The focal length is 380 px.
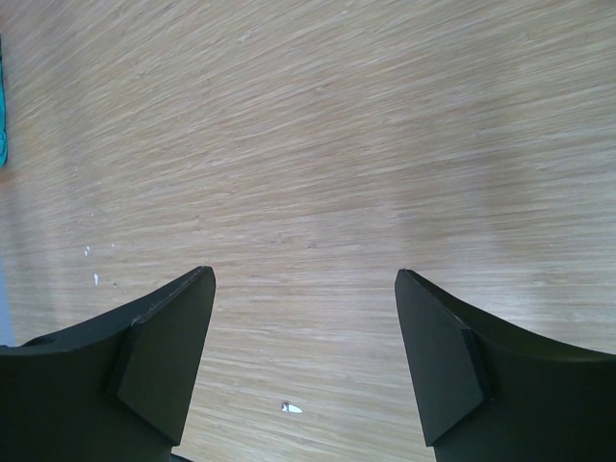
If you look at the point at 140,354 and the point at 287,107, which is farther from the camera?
the point at 287,107

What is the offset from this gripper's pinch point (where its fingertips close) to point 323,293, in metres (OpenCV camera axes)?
(0.015, 0.035, 0.168)

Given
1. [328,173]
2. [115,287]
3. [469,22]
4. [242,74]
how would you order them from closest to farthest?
[469,22] → [328,173] → [242,74] → [115,287]

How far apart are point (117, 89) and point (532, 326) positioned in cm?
48.6

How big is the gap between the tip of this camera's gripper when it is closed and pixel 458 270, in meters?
0.149

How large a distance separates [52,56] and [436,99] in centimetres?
54.8

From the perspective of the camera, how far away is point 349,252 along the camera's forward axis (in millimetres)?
300

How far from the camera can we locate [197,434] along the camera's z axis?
1.413ft

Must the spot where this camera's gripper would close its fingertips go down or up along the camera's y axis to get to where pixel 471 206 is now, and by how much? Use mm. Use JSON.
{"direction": "up", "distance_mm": 34}

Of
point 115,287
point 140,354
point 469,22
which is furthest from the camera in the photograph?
point 115,287

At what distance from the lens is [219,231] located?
1.240 ft

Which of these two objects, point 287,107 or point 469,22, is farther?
point 287,107

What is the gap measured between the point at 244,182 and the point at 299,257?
9.0 cm

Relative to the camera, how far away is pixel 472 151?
0.244m

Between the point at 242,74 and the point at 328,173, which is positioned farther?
the point at 242,74

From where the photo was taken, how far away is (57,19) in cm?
51.0

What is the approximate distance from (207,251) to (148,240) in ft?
0.330

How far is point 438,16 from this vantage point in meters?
0.246

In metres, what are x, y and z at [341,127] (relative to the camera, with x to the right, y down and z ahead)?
(0.025, -0.080, 0.293)

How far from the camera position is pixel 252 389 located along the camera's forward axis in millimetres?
376

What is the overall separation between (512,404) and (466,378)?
1.9 centimetres

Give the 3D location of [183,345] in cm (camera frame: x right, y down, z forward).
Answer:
(-3.8, 3.5, 11.4)

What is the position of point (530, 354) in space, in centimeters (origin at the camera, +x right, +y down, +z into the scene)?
(3.8, 2.1, 6.4)

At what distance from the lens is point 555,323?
0.228 metres

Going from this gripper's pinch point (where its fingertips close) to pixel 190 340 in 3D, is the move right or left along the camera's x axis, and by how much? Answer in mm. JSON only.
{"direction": "left", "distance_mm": 35}

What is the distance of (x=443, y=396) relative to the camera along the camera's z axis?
0.097m

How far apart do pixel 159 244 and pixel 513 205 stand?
364 millimetres
